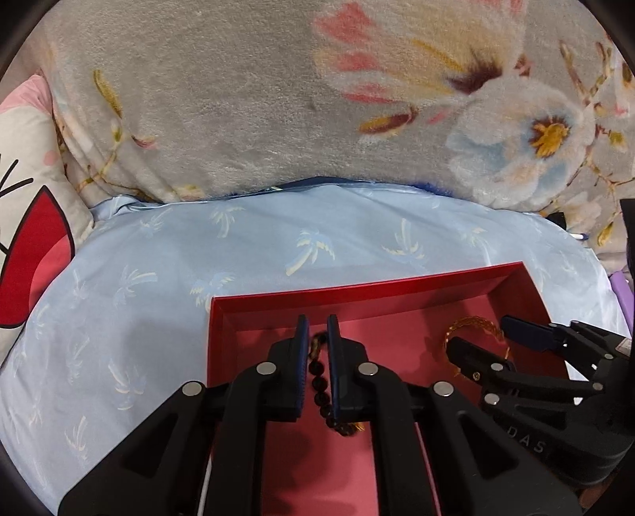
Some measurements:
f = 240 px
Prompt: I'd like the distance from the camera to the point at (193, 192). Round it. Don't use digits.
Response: Eleven inches.

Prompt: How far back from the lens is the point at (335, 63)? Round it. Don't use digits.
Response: Six inches.

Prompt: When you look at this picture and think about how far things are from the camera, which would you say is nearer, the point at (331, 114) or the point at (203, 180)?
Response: The point at (331, 114).

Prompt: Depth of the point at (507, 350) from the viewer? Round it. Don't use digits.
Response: Six inches.

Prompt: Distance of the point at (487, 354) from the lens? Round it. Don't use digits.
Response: Four inches.

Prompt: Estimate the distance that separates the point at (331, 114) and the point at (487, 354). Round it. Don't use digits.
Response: Nine inches.

